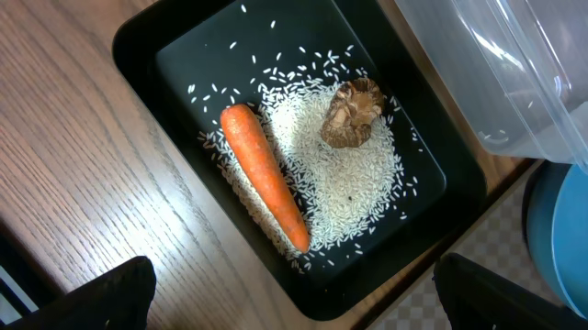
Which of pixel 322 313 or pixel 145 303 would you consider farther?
pixel 322 313

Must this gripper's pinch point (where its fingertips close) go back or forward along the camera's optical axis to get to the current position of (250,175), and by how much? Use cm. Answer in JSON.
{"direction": "forward", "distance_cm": 14.1}

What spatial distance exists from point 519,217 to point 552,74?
141 millimetres

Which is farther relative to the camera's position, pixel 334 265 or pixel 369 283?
pixel 334 265

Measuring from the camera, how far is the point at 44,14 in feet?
0.765

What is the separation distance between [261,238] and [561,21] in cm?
34.7

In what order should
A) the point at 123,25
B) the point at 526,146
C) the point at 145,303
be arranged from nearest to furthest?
the point at 145,303, the point at 123,25, the point at 526,146

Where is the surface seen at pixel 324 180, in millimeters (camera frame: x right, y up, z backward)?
(25, -13, -263)

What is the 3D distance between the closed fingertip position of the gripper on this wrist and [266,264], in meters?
0.150

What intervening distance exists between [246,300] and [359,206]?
13.2cm

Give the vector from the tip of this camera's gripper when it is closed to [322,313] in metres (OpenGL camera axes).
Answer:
(0.022, -0.085, -0.143)

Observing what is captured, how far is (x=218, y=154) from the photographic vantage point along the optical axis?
25.3cm

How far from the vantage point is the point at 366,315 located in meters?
0.280

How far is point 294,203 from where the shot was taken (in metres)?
0.251

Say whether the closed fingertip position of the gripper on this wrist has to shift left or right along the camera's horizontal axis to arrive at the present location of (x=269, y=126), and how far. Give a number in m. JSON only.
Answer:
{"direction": "left", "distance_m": 0.022}

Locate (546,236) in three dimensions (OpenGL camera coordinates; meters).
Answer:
(0.216, -0.061, -0.254)

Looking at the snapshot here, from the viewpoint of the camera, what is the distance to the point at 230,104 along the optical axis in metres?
0.252

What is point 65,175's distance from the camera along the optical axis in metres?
0.242

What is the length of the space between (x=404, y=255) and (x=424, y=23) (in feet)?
0.644

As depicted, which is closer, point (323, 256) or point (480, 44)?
point (480, 44)

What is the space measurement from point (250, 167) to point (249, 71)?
0.083m

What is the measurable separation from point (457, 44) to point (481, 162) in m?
0.121

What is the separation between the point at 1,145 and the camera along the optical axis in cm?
23.5

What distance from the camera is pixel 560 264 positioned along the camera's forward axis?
0.299m

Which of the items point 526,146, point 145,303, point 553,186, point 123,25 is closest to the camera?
point 145,303

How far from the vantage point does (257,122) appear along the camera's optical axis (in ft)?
0.768

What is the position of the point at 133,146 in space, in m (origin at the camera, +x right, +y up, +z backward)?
(-0.135, 0.016, -0.247)
